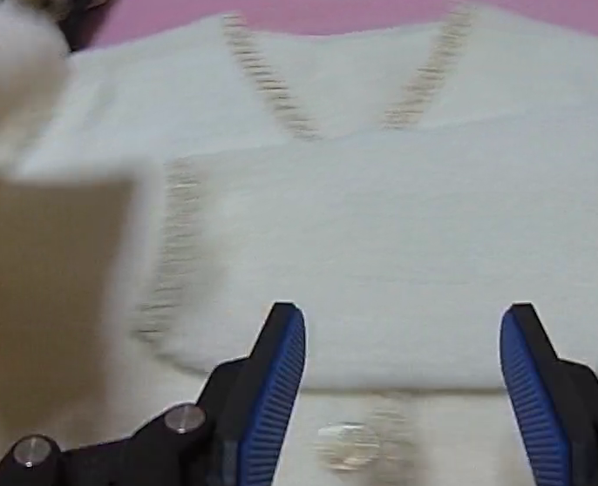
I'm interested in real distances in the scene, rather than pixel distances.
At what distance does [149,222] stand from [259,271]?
7.9 cm

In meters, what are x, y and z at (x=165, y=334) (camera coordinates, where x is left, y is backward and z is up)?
(0.063, -0.243, -0.043)

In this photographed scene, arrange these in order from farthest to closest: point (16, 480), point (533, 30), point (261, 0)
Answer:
point (261, 0) > point (533, 30) > point (16, 480)

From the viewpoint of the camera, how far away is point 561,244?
24.4 centimetres

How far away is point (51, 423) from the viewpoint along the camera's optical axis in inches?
9.07

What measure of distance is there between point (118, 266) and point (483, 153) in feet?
0.699

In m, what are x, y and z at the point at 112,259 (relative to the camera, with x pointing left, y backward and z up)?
(0.102, -0.281, -0.011)

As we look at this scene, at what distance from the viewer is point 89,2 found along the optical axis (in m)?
0.437

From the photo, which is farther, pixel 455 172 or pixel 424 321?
pixel 455 172

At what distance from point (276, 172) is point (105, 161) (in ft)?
0.391

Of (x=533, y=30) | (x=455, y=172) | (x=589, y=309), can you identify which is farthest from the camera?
(x=533, y=30)

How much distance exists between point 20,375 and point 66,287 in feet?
0.183

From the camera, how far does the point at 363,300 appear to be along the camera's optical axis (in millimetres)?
237

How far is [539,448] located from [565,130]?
0.852ft

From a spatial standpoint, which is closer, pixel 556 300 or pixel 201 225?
pixel 556 300

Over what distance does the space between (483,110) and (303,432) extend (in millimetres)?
223

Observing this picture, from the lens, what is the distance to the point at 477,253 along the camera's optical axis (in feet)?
0.804

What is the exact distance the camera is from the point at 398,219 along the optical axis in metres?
0.262

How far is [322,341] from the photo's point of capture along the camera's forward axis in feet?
0.749

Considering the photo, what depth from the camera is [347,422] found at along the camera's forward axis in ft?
0.714

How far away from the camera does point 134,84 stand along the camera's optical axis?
1.212 feet

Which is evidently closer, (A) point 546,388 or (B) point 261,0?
(A) point 546,388

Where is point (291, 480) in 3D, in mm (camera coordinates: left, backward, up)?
(7, -205, -98)
